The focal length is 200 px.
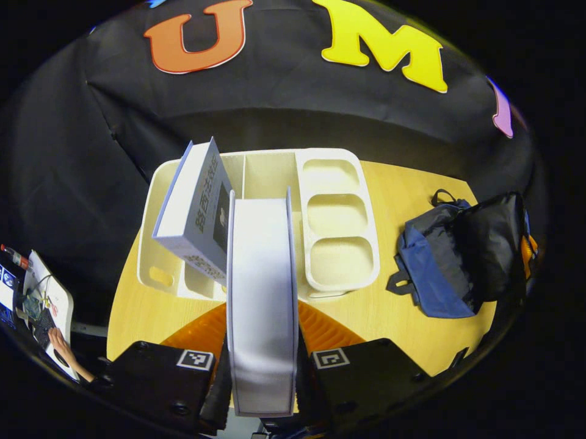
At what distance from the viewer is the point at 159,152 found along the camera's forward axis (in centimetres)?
53.9

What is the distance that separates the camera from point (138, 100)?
12.68 inches

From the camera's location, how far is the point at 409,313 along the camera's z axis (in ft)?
1.03

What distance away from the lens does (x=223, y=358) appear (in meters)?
0.06

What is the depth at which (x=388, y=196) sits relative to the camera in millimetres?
500

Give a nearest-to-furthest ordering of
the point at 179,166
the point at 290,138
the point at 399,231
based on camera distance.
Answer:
the point at 179,166, the point at 399,231, the point at 290,138

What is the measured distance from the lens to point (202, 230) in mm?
173

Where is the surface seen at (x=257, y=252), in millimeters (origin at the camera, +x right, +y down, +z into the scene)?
(-20, 22, 109)

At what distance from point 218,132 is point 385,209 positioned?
525 millimetres

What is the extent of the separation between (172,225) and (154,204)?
184 millimetres

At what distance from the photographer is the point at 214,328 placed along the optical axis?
0.09 metres

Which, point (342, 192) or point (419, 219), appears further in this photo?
point (419, 219)

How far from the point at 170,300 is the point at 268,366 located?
0.35 meters

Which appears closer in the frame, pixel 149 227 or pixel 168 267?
pixel 149 227

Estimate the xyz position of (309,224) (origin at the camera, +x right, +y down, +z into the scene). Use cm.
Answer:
(2.2, 0.7, 25.9)

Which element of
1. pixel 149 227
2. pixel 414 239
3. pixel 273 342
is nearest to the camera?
pixel 273 342

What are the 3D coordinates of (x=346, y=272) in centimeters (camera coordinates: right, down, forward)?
(7.3, 7.8, 24.2)

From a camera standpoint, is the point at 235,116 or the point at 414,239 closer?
the point at 414,239

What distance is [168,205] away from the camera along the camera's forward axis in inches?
5.98

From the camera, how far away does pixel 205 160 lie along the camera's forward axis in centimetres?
19.4

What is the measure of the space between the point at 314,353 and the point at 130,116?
2.485ft

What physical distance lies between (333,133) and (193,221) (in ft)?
1.55

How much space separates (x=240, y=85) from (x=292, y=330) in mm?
539
